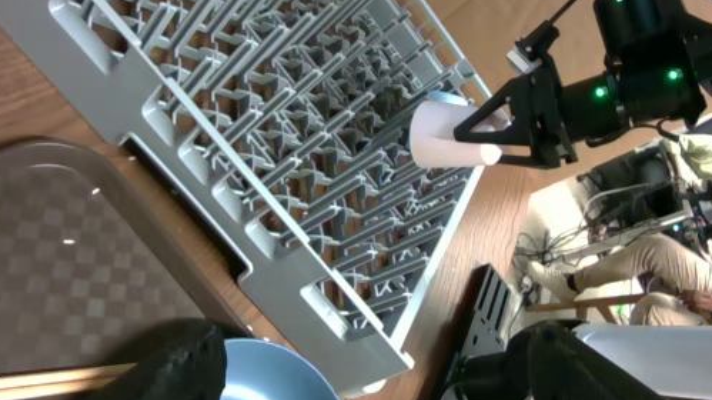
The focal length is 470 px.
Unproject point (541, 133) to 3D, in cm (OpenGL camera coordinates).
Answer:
(17.2, 6.1, -41.8)

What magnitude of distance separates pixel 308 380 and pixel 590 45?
2.412 ft

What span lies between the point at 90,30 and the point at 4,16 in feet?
0.246

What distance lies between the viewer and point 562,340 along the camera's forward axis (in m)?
0.084

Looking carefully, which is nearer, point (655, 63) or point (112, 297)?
point (112, 297)

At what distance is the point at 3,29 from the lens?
0.371 m

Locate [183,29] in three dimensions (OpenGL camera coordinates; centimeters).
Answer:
(-16.3, 16.1, -44.1)

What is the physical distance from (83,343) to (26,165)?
134mm

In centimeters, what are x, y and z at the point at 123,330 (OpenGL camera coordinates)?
(-16.7, -9.4, -34.4)

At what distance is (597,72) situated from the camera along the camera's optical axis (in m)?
0.803

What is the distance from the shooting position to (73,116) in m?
0.383

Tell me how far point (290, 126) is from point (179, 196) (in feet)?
0.502

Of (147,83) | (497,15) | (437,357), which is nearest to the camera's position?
(147,83)

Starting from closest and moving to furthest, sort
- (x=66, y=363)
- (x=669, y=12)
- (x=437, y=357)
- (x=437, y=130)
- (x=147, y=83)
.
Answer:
1. (x=66, y=363)
2. (x=147, y=83)
3. (x=669, y=12)
4. (x=437, y=130)
5. (x=437, y=357)

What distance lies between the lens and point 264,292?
0.411 metres

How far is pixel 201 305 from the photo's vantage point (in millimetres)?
388

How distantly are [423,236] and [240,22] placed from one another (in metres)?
0.321

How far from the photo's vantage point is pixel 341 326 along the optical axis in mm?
406

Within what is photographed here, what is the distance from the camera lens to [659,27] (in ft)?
1.212

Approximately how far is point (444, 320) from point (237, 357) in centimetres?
32.2

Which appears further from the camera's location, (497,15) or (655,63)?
(497,15)

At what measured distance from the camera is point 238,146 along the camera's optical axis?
1.541 feet

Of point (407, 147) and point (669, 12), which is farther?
point (407, 147)
